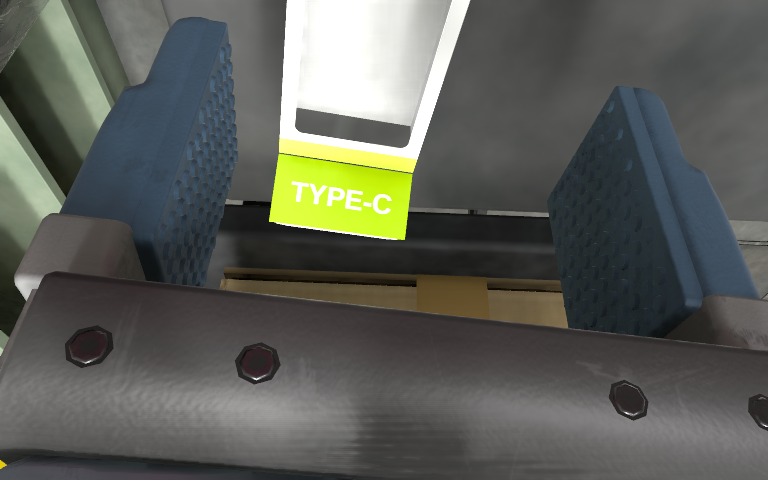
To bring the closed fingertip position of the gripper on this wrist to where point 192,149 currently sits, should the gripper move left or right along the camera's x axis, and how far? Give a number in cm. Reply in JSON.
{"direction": "left", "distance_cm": 3.6}

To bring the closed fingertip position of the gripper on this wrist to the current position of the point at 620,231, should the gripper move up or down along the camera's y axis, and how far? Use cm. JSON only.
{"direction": "down", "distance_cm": 2.4}

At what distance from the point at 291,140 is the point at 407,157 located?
0.04 m

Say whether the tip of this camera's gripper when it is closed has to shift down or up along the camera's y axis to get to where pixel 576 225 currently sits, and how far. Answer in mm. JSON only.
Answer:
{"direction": "down", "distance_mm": 23}

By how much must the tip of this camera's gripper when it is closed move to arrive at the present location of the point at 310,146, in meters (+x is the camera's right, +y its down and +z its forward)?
(-0.033, -0.009, 0.086)

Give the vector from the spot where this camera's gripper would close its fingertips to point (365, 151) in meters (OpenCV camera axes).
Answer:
(-0.013, -0.007, 0.087)

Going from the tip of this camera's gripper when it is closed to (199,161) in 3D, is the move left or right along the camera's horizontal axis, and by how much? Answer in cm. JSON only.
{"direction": "left", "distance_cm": 3.8}

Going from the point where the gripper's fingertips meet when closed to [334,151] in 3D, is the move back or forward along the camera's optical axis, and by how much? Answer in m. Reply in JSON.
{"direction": "forward", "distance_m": 0.088}

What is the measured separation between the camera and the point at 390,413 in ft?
0.20

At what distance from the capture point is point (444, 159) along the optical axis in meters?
0.26

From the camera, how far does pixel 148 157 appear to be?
0.09 meters

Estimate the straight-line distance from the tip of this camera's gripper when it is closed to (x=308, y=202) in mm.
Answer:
96

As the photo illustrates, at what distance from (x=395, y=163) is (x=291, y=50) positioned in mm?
60

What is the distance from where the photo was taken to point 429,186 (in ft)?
0.89

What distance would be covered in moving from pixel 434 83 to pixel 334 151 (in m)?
0.05

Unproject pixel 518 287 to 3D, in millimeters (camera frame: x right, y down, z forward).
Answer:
(93, 33, 397)

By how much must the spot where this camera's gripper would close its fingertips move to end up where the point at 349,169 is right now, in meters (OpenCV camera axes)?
(-0.019, -0.001, 0.093)

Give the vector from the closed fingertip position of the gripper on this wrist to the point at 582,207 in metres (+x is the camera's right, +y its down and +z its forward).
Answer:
(0.037, 0.019, -0.004)

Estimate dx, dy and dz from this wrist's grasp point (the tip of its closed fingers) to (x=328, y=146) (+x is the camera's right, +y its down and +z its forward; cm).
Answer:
(-2.7, -0.9, 8.6)

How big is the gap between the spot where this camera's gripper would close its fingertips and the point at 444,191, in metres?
0.15
